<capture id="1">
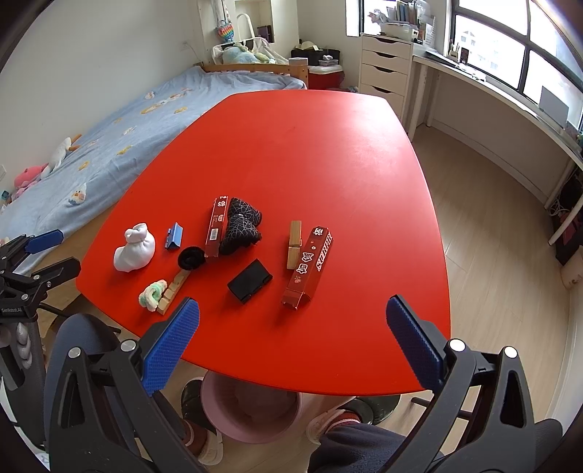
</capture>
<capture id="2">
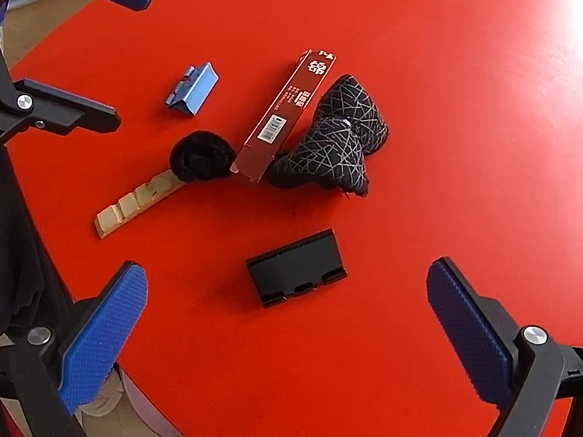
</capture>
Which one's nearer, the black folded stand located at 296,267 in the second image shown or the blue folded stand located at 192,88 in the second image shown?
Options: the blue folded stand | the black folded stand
the black folded stand
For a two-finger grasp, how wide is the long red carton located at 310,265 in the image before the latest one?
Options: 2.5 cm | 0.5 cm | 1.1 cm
2.5 cm
